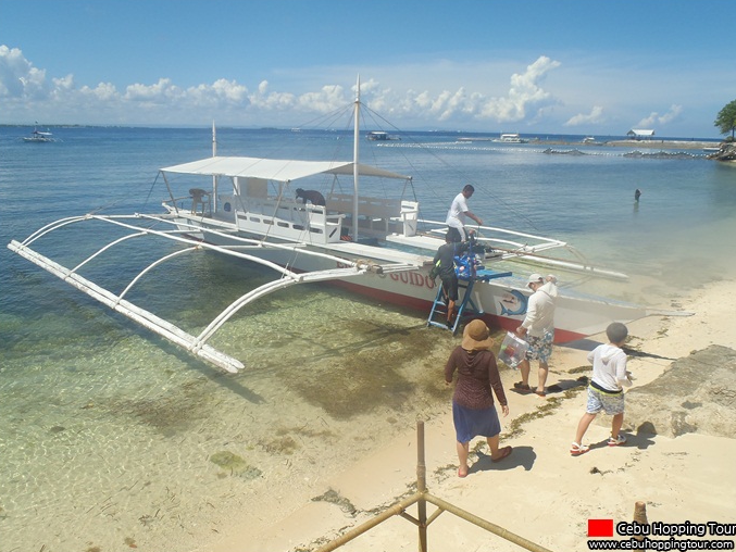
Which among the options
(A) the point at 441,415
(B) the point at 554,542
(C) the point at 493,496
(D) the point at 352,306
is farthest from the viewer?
(D) the point at 352,306

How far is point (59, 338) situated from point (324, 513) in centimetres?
828

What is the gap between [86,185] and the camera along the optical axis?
123 ft

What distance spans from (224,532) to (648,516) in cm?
420

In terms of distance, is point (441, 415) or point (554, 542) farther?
point (441, 415)

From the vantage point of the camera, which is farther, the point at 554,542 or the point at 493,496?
the point at 493,496

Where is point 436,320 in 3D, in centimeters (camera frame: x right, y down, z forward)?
(159, 102, 1141)

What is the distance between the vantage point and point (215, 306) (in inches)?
508

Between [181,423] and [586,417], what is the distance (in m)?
5.67

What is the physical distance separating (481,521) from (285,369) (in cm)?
600

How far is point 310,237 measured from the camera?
13.3 metres

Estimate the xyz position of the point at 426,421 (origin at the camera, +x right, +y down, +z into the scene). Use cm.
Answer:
(88, 218, 738)

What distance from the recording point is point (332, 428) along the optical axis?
23.8ft

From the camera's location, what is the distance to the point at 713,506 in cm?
423

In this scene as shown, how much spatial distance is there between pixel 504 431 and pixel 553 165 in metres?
67.5

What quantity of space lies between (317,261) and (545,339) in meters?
7.71

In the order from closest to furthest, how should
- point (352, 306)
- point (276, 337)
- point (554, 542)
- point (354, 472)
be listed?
point (554, 542) < point (354, 472) < point (276, 337) < point (352, 306)

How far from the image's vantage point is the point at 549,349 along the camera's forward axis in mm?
7464

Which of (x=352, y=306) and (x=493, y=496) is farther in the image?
(x=352, y=306)

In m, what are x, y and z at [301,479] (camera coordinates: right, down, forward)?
(-0.83, 2.55, 6.17)

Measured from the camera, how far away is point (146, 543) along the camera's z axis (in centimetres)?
523

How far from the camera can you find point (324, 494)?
231 inches

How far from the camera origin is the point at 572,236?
2274 centimetres
